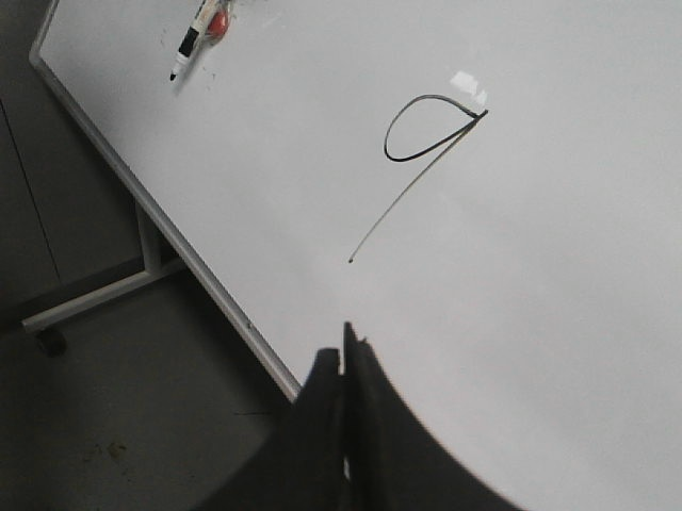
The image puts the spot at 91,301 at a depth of 125.1 cm.
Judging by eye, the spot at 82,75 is 70.3 cm from the camera.
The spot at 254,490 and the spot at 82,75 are 76.1 cm apart.
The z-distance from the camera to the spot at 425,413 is 39.2 cm.
